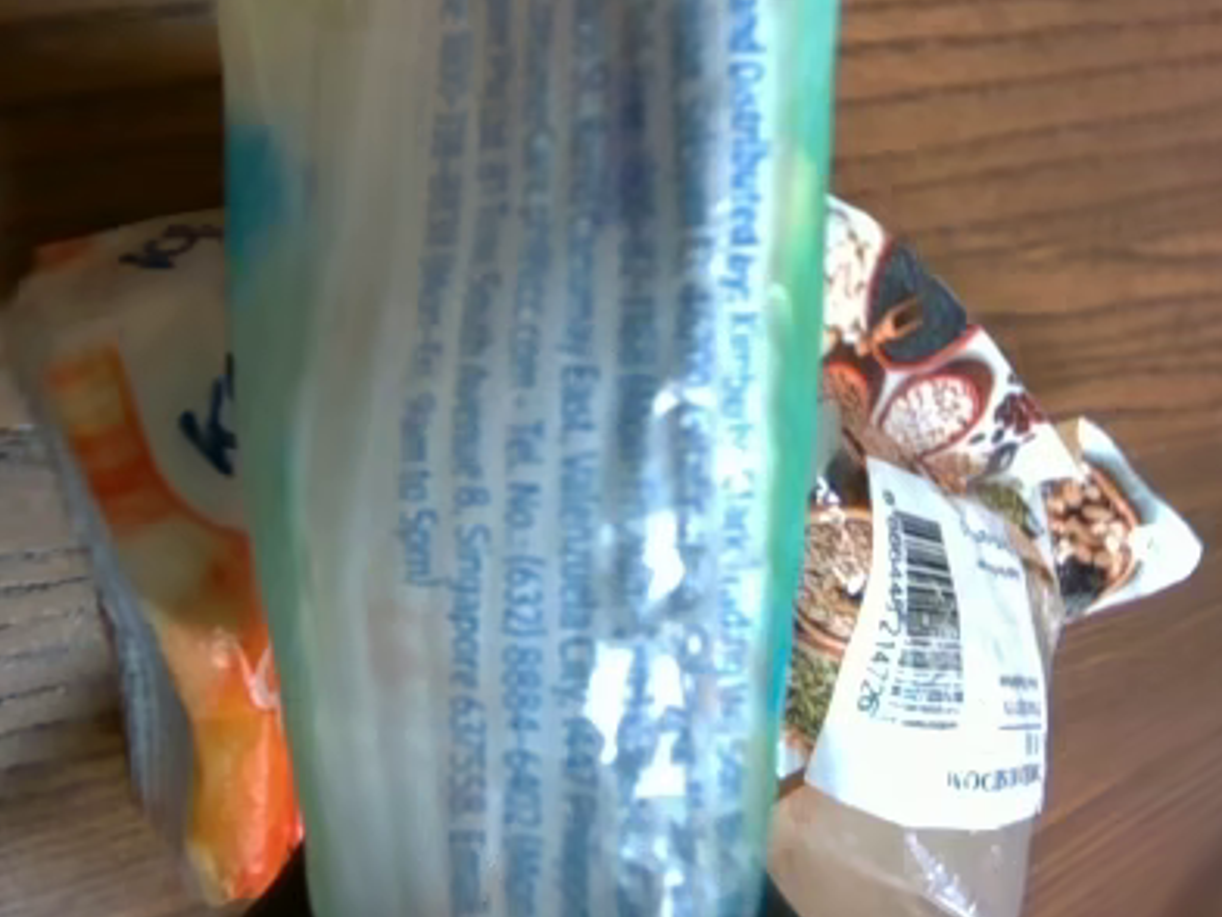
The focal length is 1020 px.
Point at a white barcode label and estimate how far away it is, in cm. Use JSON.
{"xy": [930, 743], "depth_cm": 11.4}
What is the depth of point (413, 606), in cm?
5.4
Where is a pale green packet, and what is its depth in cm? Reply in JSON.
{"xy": [528, 7], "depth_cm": 5.3}
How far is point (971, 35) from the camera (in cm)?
16.1
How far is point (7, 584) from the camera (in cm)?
11.9
